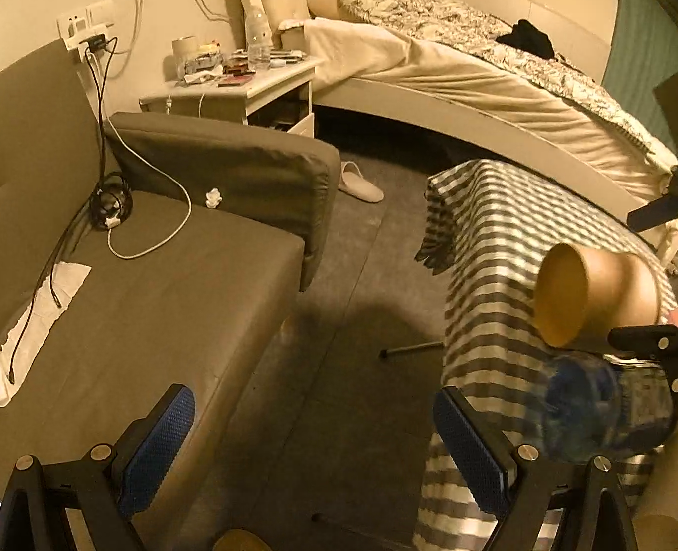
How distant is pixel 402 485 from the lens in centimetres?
56.2

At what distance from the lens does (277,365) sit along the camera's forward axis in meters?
0.71

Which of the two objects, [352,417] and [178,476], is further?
[352,417]

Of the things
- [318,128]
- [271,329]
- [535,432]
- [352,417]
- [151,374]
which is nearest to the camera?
[535,432]

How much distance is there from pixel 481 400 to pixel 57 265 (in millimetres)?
717

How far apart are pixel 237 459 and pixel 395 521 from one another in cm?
38.4

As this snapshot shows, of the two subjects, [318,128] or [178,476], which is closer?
[178,476]

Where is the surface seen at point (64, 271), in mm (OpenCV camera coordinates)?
(-534, -24, 422)

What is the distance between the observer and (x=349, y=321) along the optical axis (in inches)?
31.66

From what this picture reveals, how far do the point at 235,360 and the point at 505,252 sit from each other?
35.8 centimetres

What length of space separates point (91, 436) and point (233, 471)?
35.8cm

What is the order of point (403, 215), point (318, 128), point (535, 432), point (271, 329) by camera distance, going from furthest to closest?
point (318, 128), point (403, 215), point (271, 329), point (535, 432)

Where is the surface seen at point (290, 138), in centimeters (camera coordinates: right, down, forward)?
(-7.8, -23.8, 48.8)

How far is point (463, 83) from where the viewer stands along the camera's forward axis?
862mm

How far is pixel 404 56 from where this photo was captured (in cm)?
87.9

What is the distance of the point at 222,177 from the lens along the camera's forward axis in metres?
0.53

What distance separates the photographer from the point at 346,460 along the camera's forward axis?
0.59 meters

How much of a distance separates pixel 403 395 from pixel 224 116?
0.81 metres

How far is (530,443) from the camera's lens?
5.59 inches

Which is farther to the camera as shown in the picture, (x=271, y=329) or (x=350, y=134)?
(x=350, y=134)

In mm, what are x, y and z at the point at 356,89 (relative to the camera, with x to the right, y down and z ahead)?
(79, -696, 995)

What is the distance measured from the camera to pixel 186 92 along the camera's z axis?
616 millimetres

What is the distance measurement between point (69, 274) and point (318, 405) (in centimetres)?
61.2
